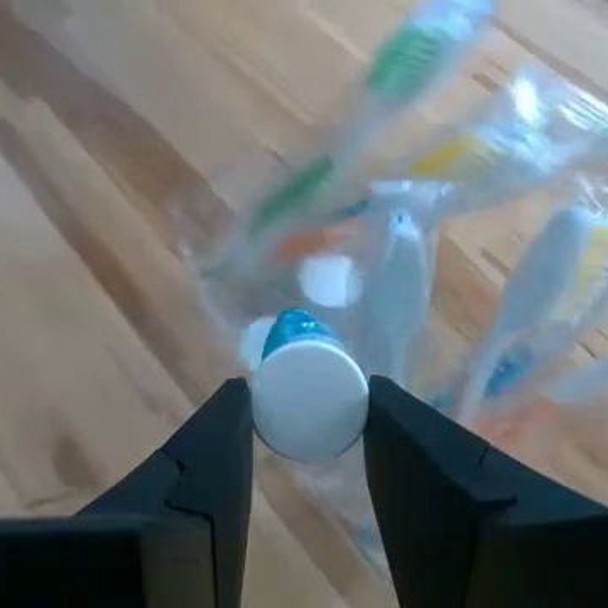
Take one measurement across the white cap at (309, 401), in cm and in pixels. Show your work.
Actual span ≈ 2.2 cm
Opposite edges: (309, 340), (309, 461)
Apparent span = 461 - 340 = 121 px
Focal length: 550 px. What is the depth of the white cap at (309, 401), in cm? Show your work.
Depth = focal length * actual span / apparent span = 550 * 2.2 / 121 = 10.0 cm
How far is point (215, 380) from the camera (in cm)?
29.1
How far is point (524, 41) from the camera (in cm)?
36.3
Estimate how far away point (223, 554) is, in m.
0.07
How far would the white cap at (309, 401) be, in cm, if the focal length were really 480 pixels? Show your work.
Depth = focal length * actual span / apparent span = 480 * 2.2 / 121 = 8.7 cm
